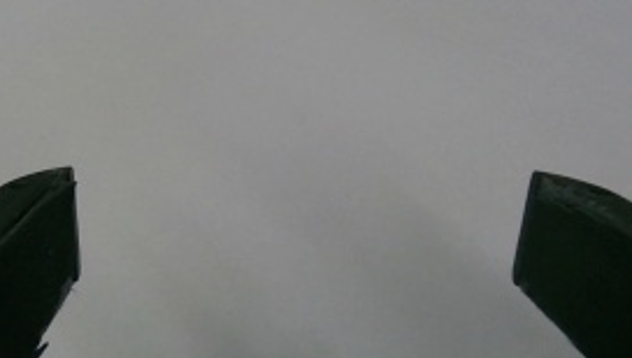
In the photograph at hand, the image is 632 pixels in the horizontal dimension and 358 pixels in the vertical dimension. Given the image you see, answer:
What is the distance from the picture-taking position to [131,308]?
6.51 inches

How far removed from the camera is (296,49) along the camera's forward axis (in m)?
0.247

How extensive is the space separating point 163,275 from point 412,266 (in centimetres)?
8.5

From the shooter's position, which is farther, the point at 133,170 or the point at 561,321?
the point at 133,170

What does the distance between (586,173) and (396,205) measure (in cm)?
7.2

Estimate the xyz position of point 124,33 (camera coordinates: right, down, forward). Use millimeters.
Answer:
(-102, -78, 256)

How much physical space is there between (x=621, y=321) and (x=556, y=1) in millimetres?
237

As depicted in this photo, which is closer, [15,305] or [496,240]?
[15,305]

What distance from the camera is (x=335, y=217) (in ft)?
0.619

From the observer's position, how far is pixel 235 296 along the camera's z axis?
169 mm

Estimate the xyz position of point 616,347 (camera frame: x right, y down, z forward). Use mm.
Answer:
(42, 24, 79)

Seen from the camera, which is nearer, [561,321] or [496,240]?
[561,321]

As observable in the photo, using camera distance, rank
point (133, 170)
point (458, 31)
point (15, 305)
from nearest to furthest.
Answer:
1. point (15, 305)
2. point (133, 170)
3. point (458, 31)

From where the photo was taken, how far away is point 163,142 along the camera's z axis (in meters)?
0.209

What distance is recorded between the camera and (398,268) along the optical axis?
17.7 cm

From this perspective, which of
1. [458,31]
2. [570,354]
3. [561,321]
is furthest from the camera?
[458,31]

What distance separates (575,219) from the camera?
0.084m

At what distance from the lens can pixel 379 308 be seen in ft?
0.552

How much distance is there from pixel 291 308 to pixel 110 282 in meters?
0.064

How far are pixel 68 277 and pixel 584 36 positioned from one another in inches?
10.03

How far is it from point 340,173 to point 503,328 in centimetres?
7.6

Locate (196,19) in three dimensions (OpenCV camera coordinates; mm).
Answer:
(-65, -86, 263)

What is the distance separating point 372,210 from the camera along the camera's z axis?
19.1 centimetres
